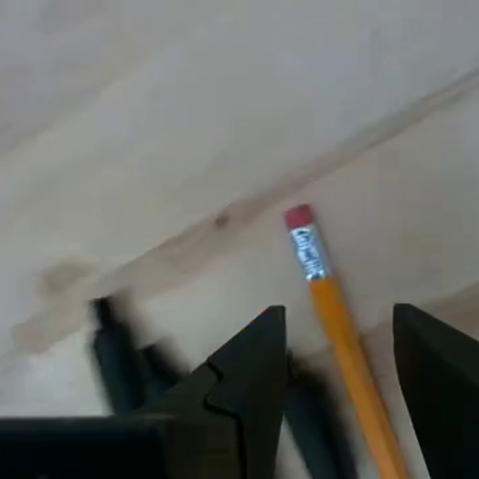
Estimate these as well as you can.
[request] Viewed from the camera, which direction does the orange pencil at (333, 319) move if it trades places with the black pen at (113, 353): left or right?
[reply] left
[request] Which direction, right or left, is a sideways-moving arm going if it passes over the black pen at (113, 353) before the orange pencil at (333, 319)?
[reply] right
